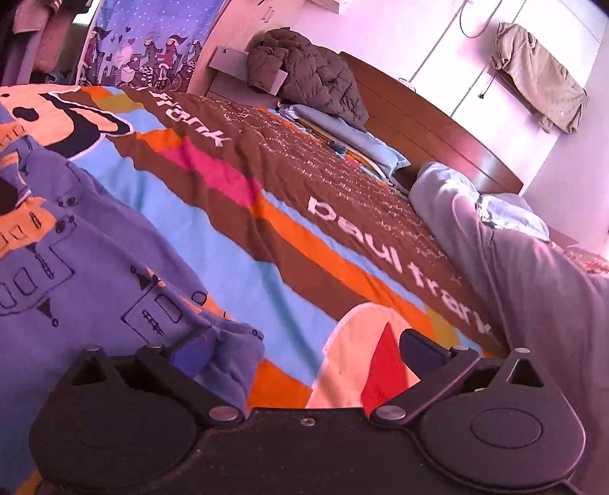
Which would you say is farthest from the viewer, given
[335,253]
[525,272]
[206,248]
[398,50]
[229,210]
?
[398,50]

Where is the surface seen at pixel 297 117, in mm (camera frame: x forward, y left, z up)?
(1236, 54, 694)

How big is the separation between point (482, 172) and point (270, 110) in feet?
4.355

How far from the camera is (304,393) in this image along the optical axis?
0.155 m

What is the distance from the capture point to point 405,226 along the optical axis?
0.682 metres

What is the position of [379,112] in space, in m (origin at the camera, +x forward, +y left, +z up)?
(1.495, -0.422, 0.900)

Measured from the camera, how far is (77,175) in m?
0.146

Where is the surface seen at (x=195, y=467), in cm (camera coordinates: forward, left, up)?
(3.9, 2.0, -3.7)

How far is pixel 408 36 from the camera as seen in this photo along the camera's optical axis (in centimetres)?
132.2

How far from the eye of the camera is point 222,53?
1.089m

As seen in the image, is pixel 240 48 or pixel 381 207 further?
pixel 240 48

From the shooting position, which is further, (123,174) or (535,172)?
(535,172)

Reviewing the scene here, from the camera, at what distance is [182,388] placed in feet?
0.209

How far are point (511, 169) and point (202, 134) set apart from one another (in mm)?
1944

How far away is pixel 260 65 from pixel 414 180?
1.063m

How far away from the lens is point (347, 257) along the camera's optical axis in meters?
0.343

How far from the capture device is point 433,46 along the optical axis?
131.3cm

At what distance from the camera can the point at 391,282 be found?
1.171ft

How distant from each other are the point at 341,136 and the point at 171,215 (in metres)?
1.228

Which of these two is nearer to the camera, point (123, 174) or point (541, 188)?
point (123, 174)

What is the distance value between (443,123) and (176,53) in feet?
4.889

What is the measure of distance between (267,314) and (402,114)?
1.691m

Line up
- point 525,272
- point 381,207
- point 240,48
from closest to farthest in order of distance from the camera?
point 525,272
point 381,207
point 240,48
